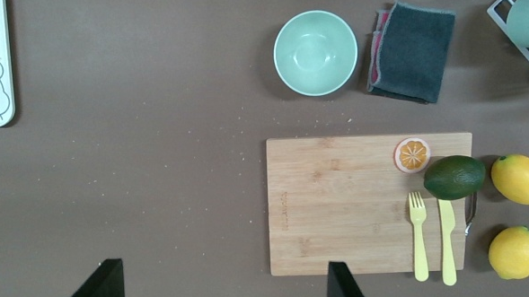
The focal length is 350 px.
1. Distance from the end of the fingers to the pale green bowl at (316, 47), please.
around 17.1 inches
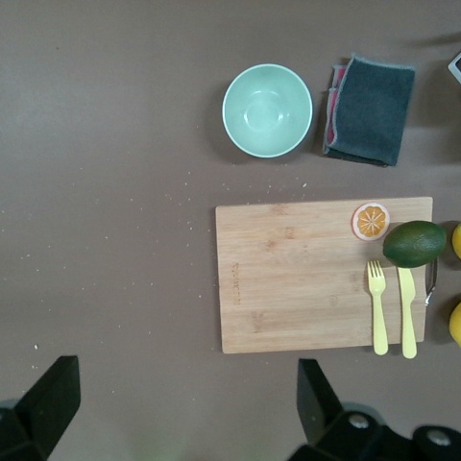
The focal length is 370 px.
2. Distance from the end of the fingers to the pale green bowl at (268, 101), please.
around 17.3 inches
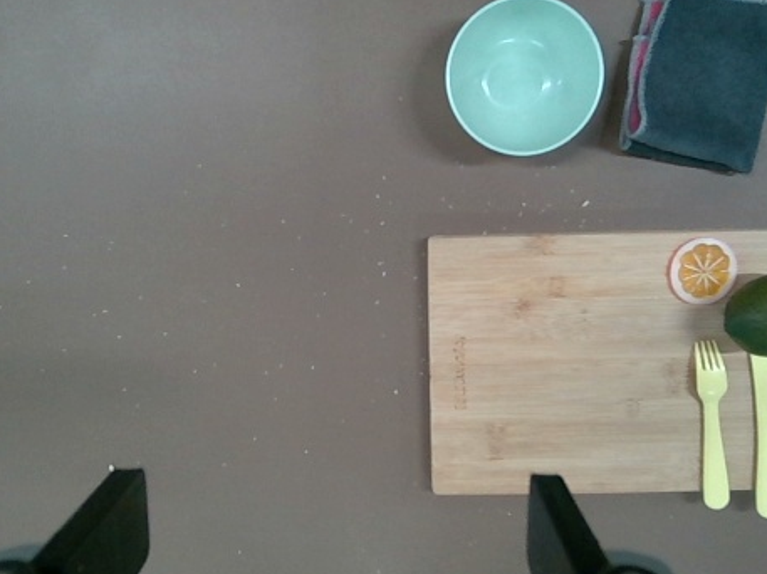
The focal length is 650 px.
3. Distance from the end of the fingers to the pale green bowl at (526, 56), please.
around 17.2 inches
